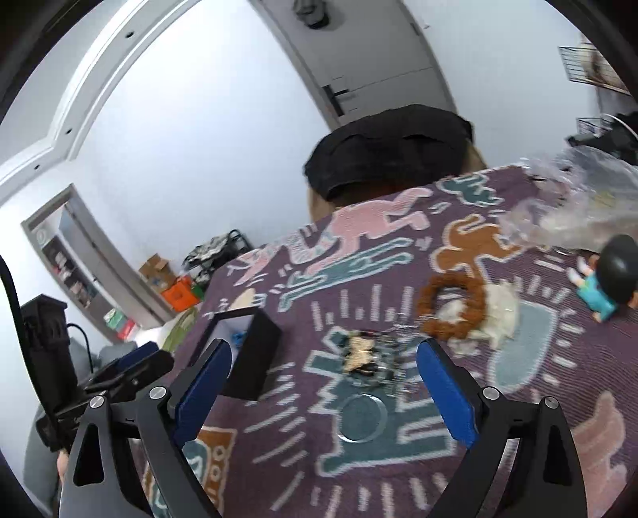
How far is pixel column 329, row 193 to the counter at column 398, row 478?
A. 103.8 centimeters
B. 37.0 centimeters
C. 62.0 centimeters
C

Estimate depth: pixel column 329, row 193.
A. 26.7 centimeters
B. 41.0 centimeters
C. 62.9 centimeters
C

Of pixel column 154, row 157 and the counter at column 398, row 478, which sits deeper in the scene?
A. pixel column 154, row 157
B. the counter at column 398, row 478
A

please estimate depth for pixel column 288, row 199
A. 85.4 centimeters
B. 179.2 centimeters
B

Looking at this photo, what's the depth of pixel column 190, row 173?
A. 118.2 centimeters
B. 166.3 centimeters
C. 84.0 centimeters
B

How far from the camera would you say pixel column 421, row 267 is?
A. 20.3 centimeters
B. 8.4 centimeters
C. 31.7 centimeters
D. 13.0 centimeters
C

